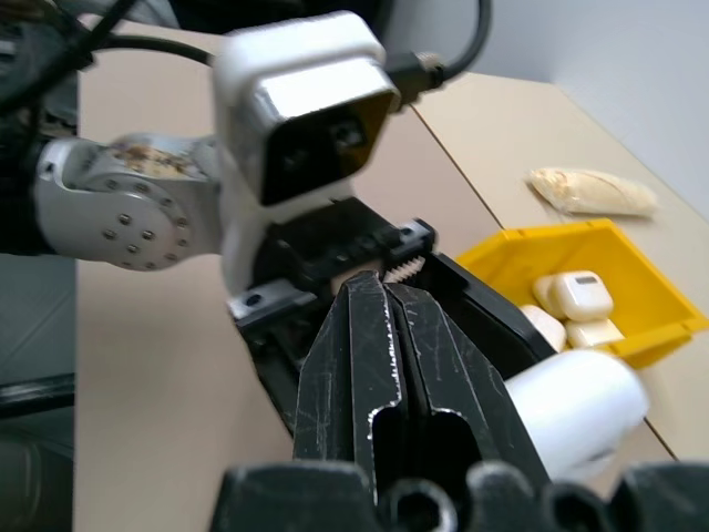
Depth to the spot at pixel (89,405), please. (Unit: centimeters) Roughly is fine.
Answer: about 24 centimeters
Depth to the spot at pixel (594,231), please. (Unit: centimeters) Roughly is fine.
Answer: about 36 centimeters
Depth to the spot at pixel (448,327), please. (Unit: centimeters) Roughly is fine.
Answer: about 7 centimeters
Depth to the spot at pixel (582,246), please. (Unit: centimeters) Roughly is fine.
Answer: about 37 centimeters
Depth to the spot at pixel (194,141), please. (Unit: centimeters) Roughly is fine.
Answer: about 21 centimeters
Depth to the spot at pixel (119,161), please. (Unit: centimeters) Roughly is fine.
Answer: about 19 centimeters
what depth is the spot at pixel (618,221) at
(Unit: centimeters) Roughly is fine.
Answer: about 53 centimeters
